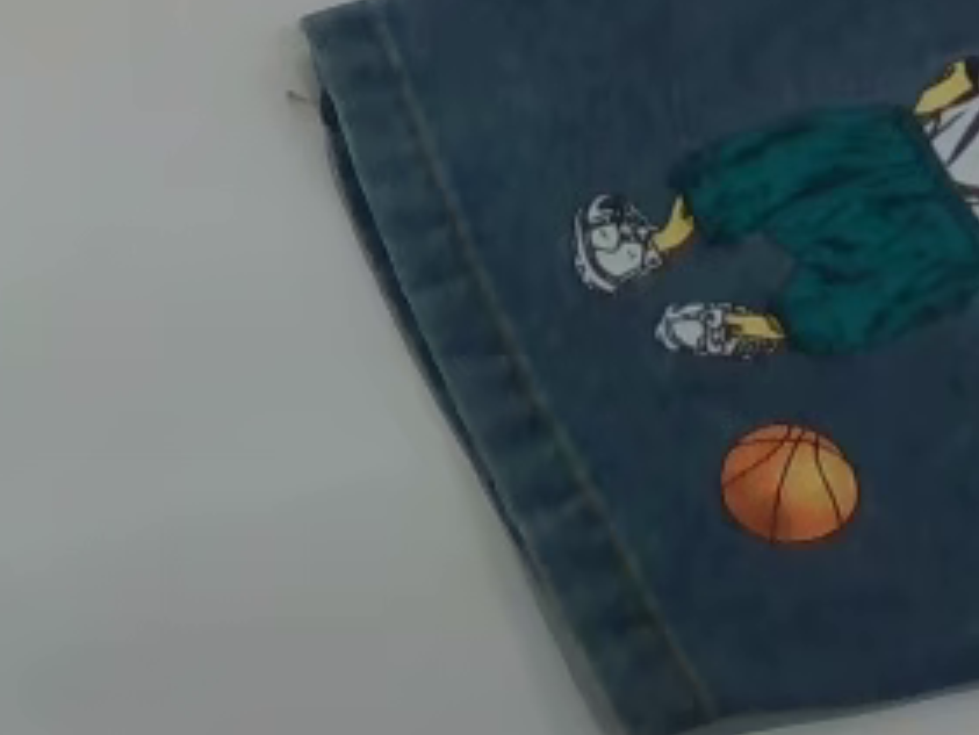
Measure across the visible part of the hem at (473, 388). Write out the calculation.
True size ≈ 2.0 cm
Opposite edges: (441, 404), (528, 362)
Size in the image = √((528 − 441)² + (404 − 362)²) = 97 px
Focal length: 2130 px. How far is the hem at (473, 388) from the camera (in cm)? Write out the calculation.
Distance = focal length × true size / size in the image = 2130 × 2.0 / 97 = 43.9 cm
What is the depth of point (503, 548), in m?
0.412
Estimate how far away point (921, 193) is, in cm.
44.1
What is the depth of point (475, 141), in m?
0.453
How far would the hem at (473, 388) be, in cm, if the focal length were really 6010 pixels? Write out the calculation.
Distance = focal length × true size / size in the image = 6010 × 2.0 / 97 = 123.9 cm
